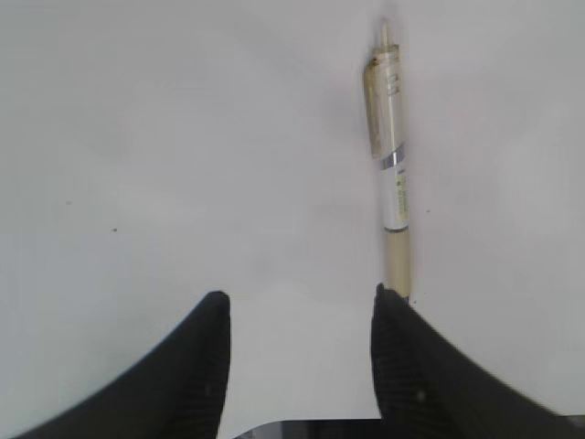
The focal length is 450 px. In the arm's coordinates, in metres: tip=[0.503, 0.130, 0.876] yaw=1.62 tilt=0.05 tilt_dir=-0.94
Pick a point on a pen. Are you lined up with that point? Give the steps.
Pen: pixel (382, 69)
Going straight down, the gripper lands at: (309, 184)
Gap right in the picture ≈ 0.030 m
Gap up in the picture ≈ 0.056 m
Picture right, in the arm's axes = (cos(yaw), sin(yaw)) = (cos(1.62), sin(1.62)) = (-0.049, 0.999)
Picture up, in the arm's axes = (-sin(yaw), cos(yaw)) = (-0.999, -0.049)
Move = gap right · picture right + gap up · picture up = 0.030 · (-0.049, 0.999) + 0.056 · (-0.999, -0.049) = (-0.057, 0.027) m
Goal = tip + move = (0.503, 0.130) + (-0.057, 0.027) = (0.446, 0.157) m
Distance to move = √((-0.057)² + 0.027²) = 0.063 m
Lined up (within 0.02 m)? 0.063 ≥ 0.02, so no
